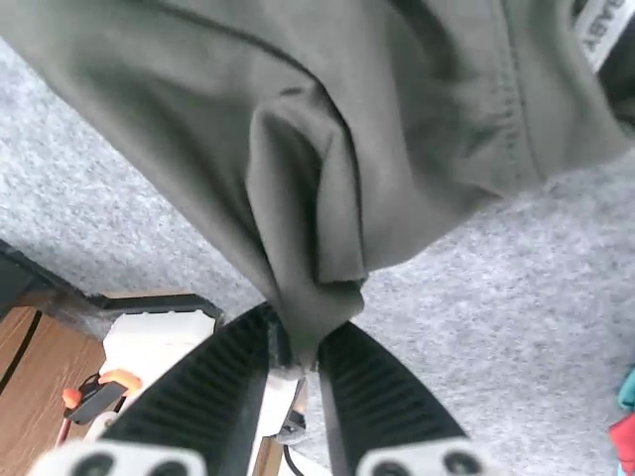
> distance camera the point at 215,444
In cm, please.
8.1 cm
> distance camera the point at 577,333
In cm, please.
18.0 cm
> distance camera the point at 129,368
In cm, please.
23.6 cm
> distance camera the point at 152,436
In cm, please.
8.0 cm
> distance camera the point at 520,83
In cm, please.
11.1 cm
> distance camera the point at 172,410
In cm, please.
8.6 cm
